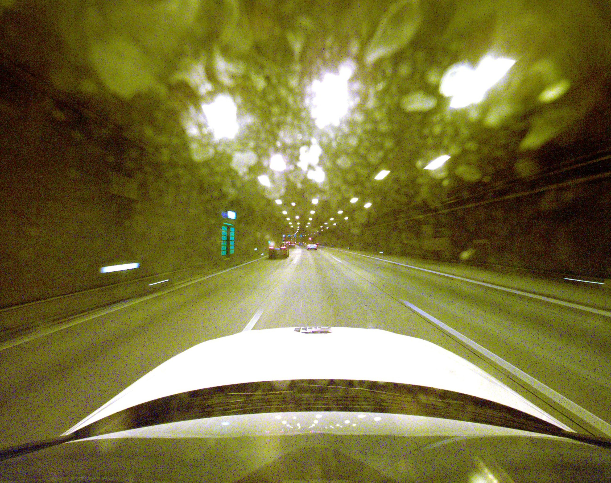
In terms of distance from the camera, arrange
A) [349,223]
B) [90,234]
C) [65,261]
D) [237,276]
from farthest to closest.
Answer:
[349,223] > [237,276] > [90,234] > [65,261]

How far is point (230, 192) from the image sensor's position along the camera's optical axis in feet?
53.8

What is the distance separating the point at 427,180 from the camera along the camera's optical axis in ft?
42.3

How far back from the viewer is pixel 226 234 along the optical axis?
18317 millimetres

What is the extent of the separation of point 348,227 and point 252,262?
121ft

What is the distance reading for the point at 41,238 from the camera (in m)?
5.35

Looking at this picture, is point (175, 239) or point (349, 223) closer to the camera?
point (175, 239)

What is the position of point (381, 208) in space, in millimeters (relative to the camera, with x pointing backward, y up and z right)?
(-23378, 3181, 7370)

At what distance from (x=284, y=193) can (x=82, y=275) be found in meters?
12.7

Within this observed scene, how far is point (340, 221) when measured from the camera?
37.9 metres

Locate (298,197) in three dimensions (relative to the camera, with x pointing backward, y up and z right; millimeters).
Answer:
(-18690, 3426, -963)

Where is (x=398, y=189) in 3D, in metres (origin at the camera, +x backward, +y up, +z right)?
(-15.18, 3.31, 5.87)

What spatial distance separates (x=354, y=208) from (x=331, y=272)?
14.0 m

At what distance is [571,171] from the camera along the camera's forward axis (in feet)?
27.0

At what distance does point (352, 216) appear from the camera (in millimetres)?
30775

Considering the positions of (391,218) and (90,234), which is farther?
(391,218)

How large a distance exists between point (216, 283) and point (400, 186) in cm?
1191

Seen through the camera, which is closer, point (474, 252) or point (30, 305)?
point (30, 305)

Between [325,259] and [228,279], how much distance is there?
1096 cm

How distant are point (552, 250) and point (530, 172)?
10.7 feet

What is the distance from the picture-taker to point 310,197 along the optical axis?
1853 centimetres

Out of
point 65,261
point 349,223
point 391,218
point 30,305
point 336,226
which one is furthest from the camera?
point 336,226

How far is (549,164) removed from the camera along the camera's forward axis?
9.43m
